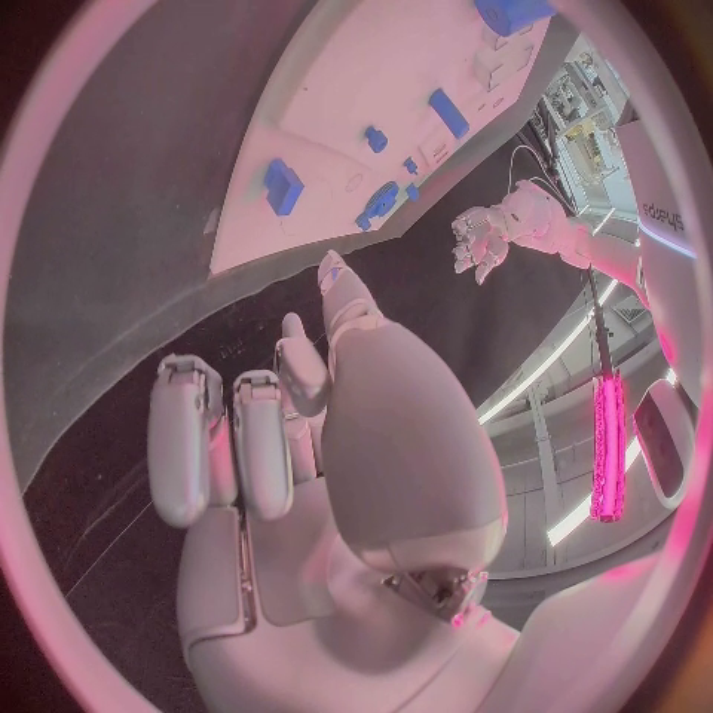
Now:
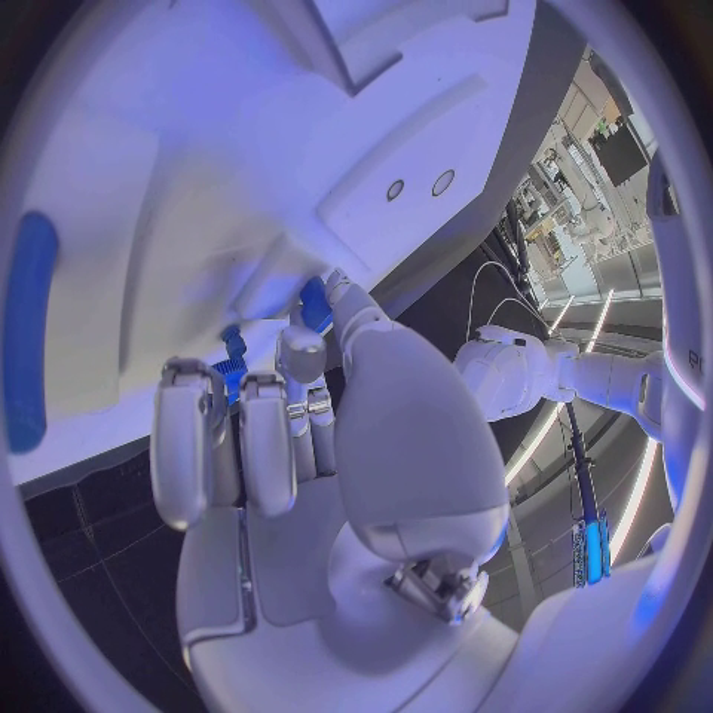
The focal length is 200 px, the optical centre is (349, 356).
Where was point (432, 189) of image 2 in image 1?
[492, 106]
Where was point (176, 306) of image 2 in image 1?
[412, 137]
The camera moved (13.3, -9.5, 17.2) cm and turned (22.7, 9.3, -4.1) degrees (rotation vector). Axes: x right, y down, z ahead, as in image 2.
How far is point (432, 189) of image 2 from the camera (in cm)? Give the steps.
Match in image 1: (492, 106)
Lens distortion: too large to triangulate
Depth: about 11.8 cm
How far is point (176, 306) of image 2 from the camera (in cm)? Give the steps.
Match in image 1: (412, 137)
Lens distortion: too large to triangulate
Depth: about 7.4 cm
